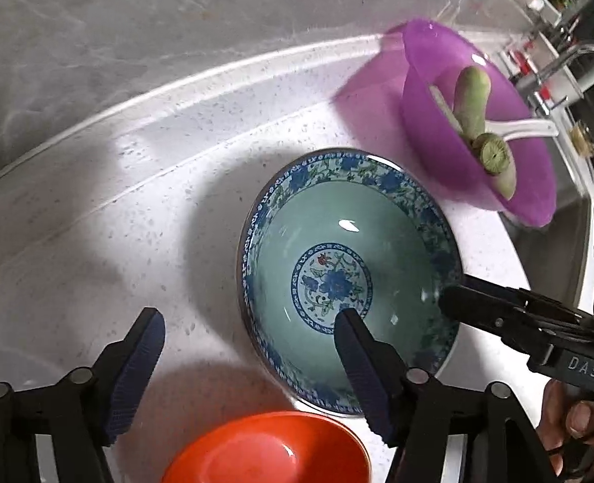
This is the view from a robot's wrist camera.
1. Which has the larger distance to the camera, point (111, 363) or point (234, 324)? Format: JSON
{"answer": "point (234, 324)"}
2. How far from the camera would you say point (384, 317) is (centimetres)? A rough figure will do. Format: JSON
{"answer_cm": 20}
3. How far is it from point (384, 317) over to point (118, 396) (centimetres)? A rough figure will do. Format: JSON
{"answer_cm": 17}
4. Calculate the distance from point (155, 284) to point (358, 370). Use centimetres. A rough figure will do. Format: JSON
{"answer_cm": 11}
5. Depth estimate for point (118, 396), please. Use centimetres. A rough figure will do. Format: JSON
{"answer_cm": 7}
